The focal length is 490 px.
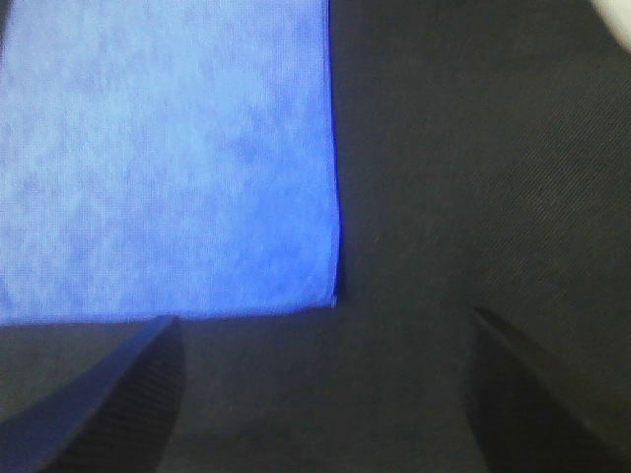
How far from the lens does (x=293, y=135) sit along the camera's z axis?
0.339 meters

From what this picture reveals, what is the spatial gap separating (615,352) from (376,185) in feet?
0.514

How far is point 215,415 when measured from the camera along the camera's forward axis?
31.6 cm

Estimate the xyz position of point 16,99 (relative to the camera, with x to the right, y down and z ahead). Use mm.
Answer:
(-257, -104, 428)

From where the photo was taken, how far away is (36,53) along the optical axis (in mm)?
431

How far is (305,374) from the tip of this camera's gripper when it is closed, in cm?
19.3

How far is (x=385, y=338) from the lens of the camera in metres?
0.291

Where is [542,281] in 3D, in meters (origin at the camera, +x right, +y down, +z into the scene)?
(0.124, 0.034, 0.271)

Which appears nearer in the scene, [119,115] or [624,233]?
[624,233]

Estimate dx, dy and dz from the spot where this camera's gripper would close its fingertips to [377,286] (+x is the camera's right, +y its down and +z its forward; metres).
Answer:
(0.037, 0.009, 0.178)

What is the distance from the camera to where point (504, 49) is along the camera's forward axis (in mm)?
309

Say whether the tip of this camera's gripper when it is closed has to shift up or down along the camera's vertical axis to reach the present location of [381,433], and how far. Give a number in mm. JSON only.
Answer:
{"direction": "down", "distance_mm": 90}

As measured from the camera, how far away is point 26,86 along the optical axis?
42.7cm

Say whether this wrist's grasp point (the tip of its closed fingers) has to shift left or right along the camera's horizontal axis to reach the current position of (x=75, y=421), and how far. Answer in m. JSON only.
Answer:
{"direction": "left", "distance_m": 0.036}

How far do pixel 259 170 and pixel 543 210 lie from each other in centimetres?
18.0

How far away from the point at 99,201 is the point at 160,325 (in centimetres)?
30.3

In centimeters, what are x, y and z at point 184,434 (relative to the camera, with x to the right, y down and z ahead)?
(-8.4, 13.8, 32.0)

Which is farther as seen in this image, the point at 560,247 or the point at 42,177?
the point at 42,177

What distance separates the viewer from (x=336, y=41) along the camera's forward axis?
34.6cm

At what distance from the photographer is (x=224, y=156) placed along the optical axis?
0.352 m

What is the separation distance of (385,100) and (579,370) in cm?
19.3

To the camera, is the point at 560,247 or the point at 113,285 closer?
the point at 560,247

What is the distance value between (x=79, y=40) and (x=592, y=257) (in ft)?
1.359

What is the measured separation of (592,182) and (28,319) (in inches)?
15.62

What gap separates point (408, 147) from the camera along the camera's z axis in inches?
12.30
